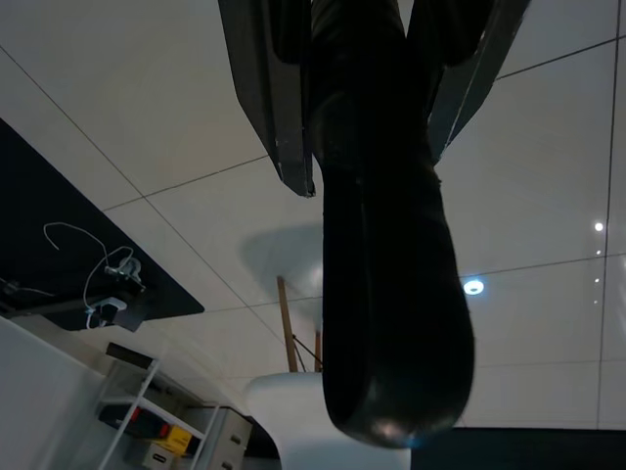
**Question:** Estimate depth: the spot at pixel (x=436, y=88). [millimeters]
**Answer:** 64

**Question:** How far back from the lens is the spot at pixel (x=460, y=117) (millimeters)?
**Answer:** 71

**Question:** how far is the spot at pixel (x=460, y=117) from the spot at pixel (x=282, y=138) in real life
[millimeters]
**Answer:** 33

**Question:** Please report the distance between the lens and the spot at pixel (x=282, y=138). [millimeters]
**Answer:** 70

**Question:** How much larger is the depth of the spot at pixel (x=291, y=177) than that of the spot at pixel (x=437, y=195) (millimeters)?
**Answer:** 20

**Question:** So how far away from us is the spot at pixel (x=464, y=105) in this picture (millimeters)?
**Answer:** 68

**Question:** Camera-to-spot at pixel (x=267, y=69) range (millimeters)?
**Answer:** 60

**Question:** How far does the spot at pixel (x=437, y=195) sit from the spot at pixel (x=436, y=88) (millimeters)?
**Answer:** 18

